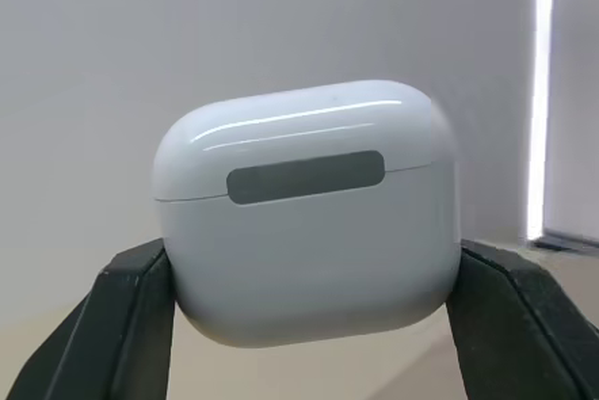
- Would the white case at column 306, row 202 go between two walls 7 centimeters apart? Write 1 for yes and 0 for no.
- 1
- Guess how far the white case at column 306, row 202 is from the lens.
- ~8.4 centimeters.
